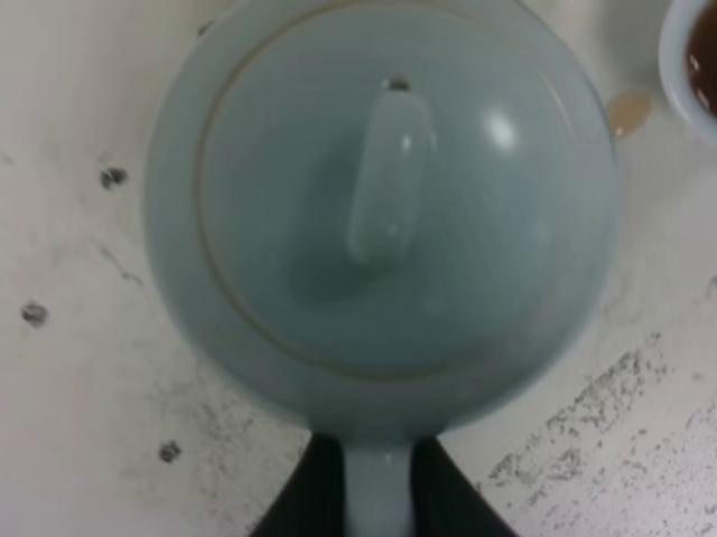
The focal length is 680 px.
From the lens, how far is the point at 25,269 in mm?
277

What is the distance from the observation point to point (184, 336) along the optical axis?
256 mm

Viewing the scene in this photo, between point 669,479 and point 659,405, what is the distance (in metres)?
0.024

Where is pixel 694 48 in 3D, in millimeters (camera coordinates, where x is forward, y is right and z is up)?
(183, 90, 58)

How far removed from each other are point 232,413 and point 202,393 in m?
0.014

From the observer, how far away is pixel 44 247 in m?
0.274

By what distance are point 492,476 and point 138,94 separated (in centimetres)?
19.2

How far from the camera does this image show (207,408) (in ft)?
0.855

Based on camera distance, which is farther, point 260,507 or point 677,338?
point 260,507

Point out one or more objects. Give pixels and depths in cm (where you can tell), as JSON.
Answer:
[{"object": "small brown spill", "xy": [629, 110], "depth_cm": 22.1}, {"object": "blue porcelain teapot", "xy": [381, 213]}]

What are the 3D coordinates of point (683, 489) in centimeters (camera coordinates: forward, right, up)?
(22.1, 10.5, -7.2)

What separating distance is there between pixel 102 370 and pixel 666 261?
210 mm

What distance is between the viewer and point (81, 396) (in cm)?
27.3

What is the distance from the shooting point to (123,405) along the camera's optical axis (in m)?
0.269

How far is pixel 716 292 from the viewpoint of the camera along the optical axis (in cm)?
21.7

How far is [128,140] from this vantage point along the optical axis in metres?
0.264

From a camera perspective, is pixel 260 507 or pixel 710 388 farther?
pixel 260 507
